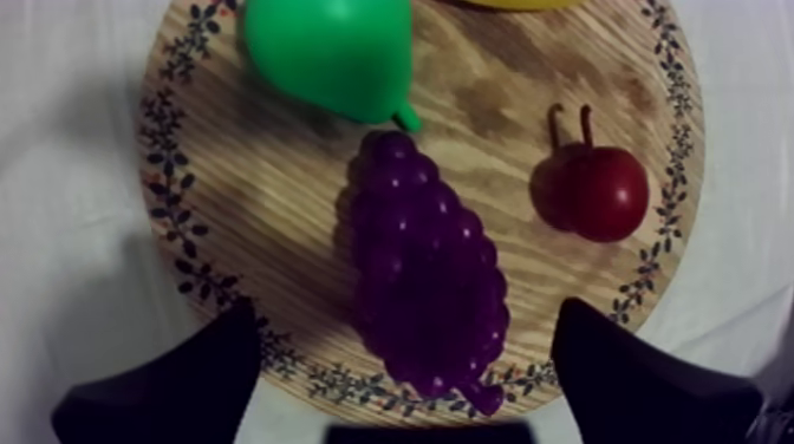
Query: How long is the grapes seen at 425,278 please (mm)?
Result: 107 mm
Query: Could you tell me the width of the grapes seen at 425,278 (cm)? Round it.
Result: 6 cm
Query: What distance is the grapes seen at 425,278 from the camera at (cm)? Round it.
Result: 18 cm
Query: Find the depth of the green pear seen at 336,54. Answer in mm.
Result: 161 mm
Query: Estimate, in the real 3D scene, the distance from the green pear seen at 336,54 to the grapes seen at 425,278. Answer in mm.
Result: 94 mm
